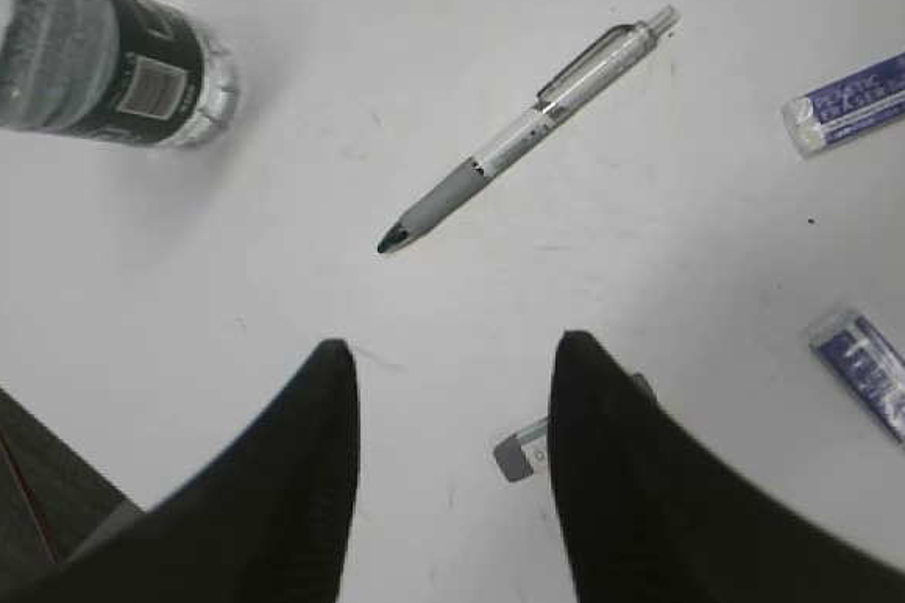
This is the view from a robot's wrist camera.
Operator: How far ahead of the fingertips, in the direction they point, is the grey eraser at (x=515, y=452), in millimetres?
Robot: roughly 131 mm
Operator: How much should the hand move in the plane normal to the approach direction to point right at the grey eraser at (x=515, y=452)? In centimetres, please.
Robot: 2.5 cm to the right and 12.2 cm down
